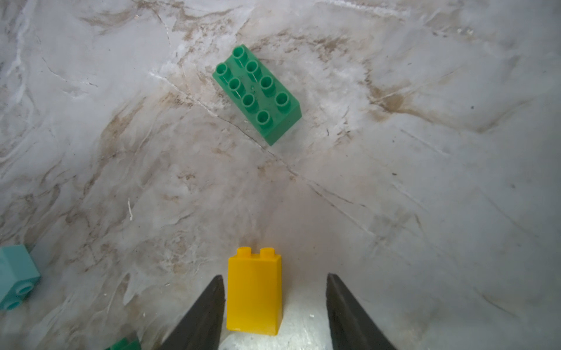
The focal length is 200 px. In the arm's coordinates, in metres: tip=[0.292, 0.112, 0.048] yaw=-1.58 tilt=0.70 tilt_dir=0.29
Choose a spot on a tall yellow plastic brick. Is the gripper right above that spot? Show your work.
Tall yellow plastic brick: at (254, 293)
Spot straight below the gripper: (291, 267)
Offset right in the image ≈ -0.019 m
Offset up in the image ≈ -0.011 m
Image right, in the arm's axes = (cos(yaw), sin(yaw)) = (cos(-1.58), sin(-1.58)) = (-0.009, -1.000)
Image up, in the arm's axes = (-sin(yaw), cos(yaw)) = (1.000, -0.009)
Move = offset right · image right + offset up · image up = -0.019 · (-0.009, -1.000) + (-0.011) · (1.000, -0.009) = (-0.011, 0.019) m
New position = tip + move = (0.292, 0.112) + (-0.011, 0.019) = (0.281, 0.131) m
Length of the move = √((-0.011)² + 0.019²) = 0.022 m
Lined up (within 0.02 m)? 0.022 ≥ 0.02, so no
